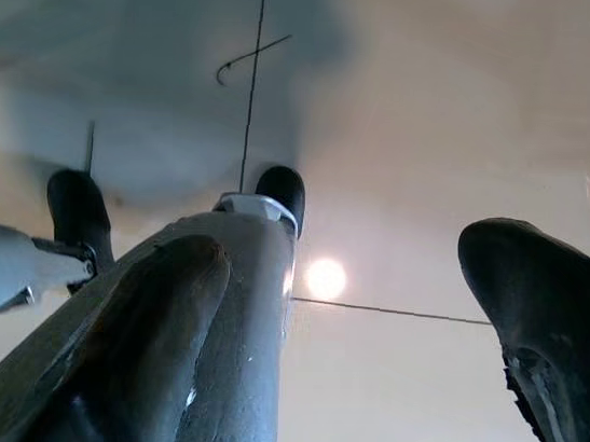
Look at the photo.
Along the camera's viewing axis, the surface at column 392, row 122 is 22.8 in out.
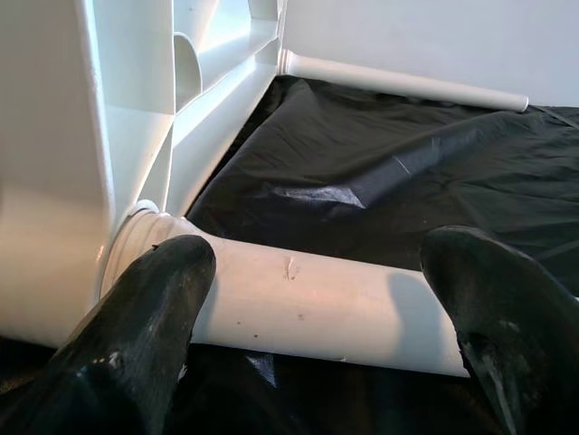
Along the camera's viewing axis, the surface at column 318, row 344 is 4.7 in out.
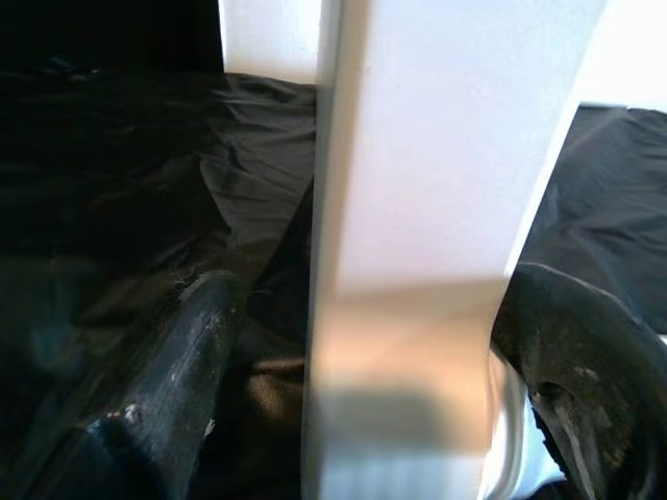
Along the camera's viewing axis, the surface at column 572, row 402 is 2.7 in out.
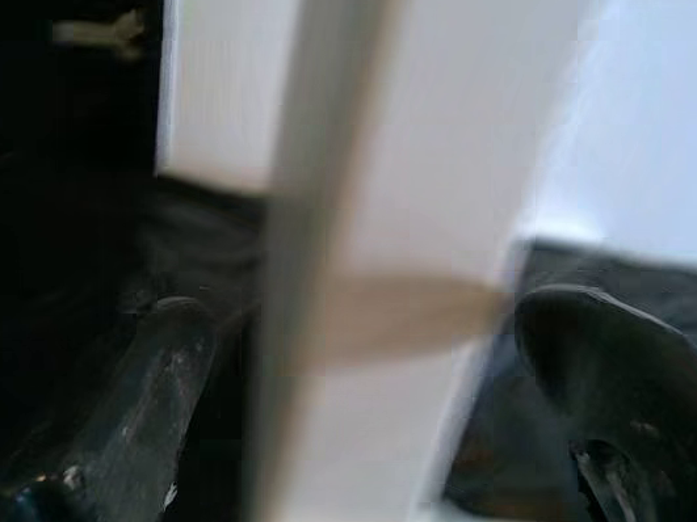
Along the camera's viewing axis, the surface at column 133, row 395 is 2.6 in out.
